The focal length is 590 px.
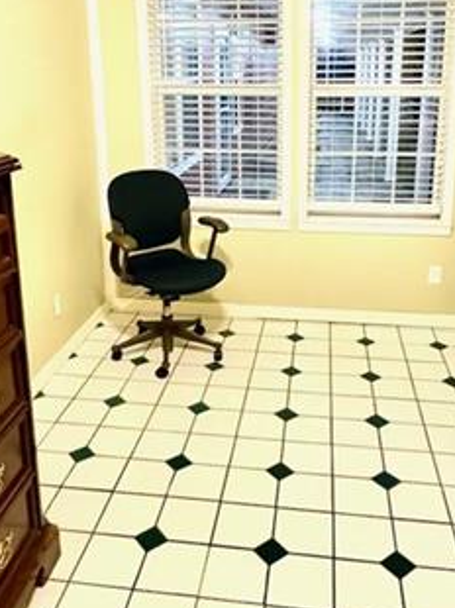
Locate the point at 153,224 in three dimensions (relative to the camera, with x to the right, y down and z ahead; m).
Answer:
(-0.39, -0.46, 3.15)

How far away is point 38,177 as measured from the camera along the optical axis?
2.79 m

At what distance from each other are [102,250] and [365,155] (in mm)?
1691

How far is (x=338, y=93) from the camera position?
3.11m

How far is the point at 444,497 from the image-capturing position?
7.19 ft

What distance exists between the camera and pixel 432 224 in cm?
325

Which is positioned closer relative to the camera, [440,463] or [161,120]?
[440,463]

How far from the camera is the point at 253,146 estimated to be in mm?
3319

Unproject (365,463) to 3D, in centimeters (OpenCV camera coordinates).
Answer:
(54, 59, 236)

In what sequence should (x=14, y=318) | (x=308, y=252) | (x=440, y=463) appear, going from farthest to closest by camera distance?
1. (x=308, y=252)
2. (x=440, y=463)
3. (x=14, y=318)

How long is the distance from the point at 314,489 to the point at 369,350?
3.80 feet

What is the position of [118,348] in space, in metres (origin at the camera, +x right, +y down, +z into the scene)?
(-0.56, 0.20, 3.13)

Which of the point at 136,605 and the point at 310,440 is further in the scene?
the point at 310,440

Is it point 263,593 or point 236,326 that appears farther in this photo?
point 236,326

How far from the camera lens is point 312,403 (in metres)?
2.75

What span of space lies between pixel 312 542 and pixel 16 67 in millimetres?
2226

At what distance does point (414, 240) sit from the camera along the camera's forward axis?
329 centimetres

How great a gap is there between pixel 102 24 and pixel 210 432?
2291 mm

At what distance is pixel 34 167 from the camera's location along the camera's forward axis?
2.74 metres

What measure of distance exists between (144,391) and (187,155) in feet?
4.66

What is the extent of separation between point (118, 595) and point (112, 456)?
65 cm

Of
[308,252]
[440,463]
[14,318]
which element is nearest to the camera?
[14,318]

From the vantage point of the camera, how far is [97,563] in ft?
6.41
